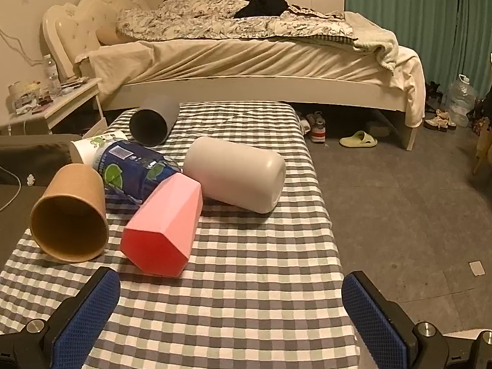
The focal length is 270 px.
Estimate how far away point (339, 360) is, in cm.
16.4
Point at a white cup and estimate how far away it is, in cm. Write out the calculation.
Position in the image: (236, 173)
Edges: (226, 203), (240, 143)
Apparent size = √((240 − 226)² + (203 − 143)²) = 62 px
Real size ≈ 6.7 cm
Depth = focal length × real size / apparent size = 270 × 6.7 / 62 = 29.2 cm
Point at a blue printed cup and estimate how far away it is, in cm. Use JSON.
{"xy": [133, 171], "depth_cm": 27.6}
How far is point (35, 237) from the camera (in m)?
0.218
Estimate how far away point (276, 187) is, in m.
0.272
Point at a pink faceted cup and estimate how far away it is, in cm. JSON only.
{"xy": [163, 229], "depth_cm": 20.7}
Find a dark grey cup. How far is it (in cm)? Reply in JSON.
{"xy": [152, 121], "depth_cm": 42.9}
